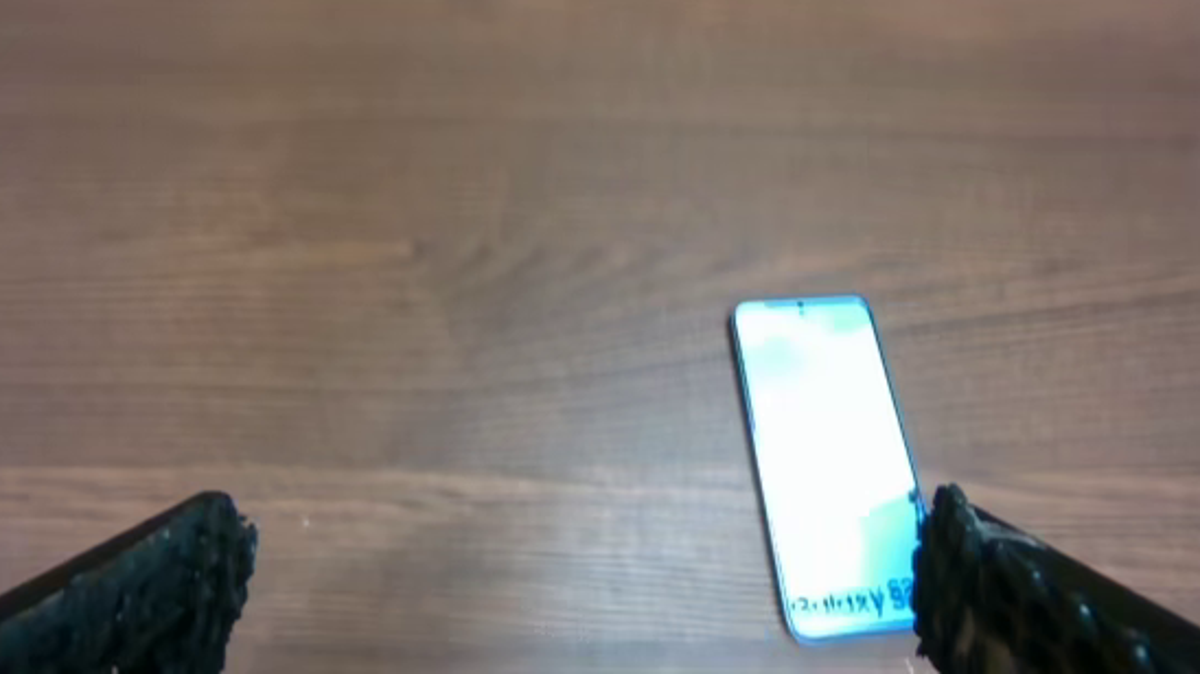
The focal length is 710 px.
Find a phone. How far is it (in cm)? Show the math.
Position in the image: (839, 486)
Edges: (804, 298), (866, 631)
Size in pixels = √((866 - 804)² + (631 - 298)²) = 339 px
Physical size ≈ 15.7 cm
Depth = focal length · physical size / size in pixels = 710 · 15.7 / 339 = 32.9 cm
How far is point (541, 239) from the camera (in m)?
0.388
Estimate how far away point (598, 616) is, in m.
0.309
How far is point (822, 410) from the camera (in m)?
0.347
